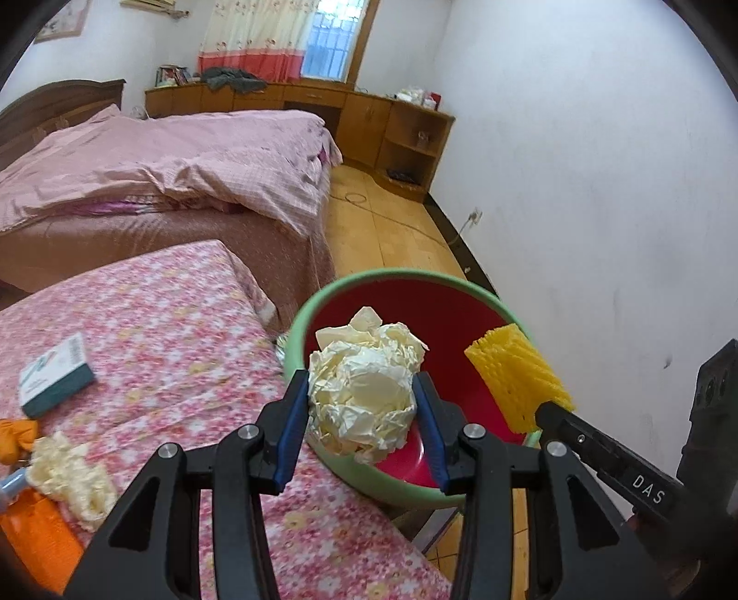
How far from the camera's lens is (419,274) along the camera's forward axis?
0.315m

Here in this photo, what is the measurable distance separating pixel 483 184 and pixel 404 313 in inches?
57.07

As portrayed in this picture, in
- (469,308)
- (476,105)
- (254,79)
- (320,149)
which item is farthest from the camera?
(254,79)

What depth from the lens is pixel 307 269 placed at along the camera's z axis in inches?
26.07

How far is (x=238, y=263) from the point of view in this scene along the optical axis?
0.379 meters

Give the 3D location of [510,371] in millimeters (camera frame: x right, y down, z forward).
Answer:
(91, 41, 158)

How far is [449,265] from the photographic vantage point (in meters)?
1.611

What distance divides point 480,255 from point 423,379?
1.496 meters

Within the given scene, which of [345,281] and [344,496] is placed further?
[345,281]

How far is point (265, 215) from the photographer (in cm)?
56.4

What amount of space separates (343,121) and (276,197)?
2363 mm

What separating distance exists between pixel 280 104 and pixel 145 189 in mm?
2370

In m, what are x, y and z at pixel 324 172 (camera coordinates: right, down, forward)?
(-0.154, -0.490, 0.965)

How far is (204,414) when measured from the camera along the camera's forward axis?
166mm

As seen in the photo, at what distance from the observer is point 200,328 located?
219 mm

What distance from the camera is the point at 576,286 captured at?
31.82 inches

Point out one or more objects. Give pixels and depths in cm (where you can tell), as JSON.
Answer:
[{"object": "teal-and-white small box", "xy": [55, 374]}, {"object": "flowered pink tablecloth", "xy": [152, 323], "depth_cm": 20.7}]

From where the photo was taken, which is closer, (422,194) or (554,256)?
(554,256)
